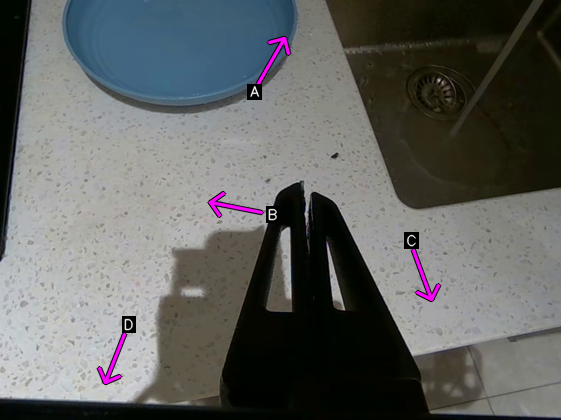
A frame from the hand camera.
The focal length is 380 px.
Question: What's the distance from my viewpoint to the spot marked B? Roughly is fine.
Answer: 28 centimetres.

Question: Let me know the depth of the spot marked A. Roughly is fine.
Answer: 34 centimetres.

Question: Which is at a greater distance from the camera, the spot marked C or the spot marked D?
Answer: The spot marked C.

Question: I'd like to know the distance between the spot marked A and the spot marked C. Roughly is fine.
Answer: 25 centimetres.

